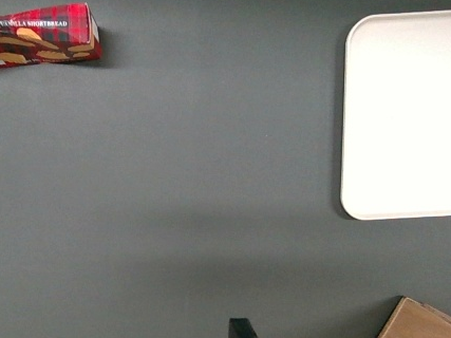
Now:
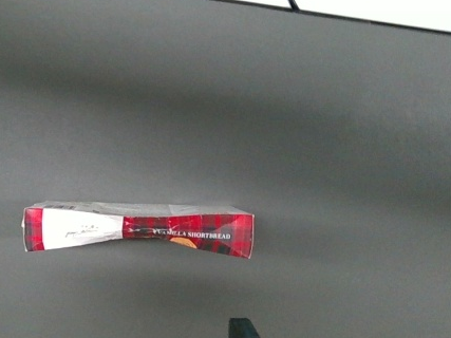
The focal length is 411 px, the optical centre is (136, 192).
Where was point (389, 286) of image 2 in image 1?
[250, 84]
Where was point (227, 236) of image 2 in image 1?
[64, 23]
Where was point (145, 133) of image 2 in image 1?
out of view
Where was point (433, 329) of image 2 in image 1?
[294, 118]
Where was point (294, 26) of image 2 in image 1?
out of view
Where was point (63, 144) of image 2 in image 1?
out of view
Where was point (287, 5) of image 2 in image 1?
out of view
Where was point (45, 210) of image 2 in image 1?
out of view
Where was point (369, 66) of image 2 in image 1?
out of view
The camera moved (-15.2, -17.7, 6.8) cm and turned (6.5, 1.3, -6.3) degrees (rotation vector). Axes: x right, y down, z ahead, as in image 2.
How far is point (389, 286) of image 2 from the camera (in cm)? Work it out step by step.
Match in image 1: (250, 84)
Lens distortion: small
With the camera's turn undone = (250, 84) rotated by (-6.5, -1.3, 6.3) degrees = (246, 145)
Parallax in x = 246 - 389 = -143 px
Pixels from centre = 246 - 136 = 110 px
Depth = (focal length · move right - pixels from centre · move ahead) / parallax = (411 · (-15.2) - 110 · 6.8) / (-143) = (-6247.2 - 748) / (-143) = -6995.2 / (-143) = 48.9 cm
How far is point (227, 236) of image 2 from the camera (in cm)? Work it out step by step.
Match in image 1: (64, 23)
Lens distortion: small
With the camera's turn undone = (64, 23) rotated by (-6.5, -1.3, 6.3) degrees = (73, 68)
Parallax in y = 68 - 236 = -168 px
Pixels from centre = 68 - 192 = -124 px
Depth = (focal length · move down - pixels from centre · move ahead) / parallax = (411 · (-17.7) - (-124) · 6.8) / (-168) = (-7274.7 - (-843.2)) / (-168) = -6431.5 / (-168) = 38.3 cm
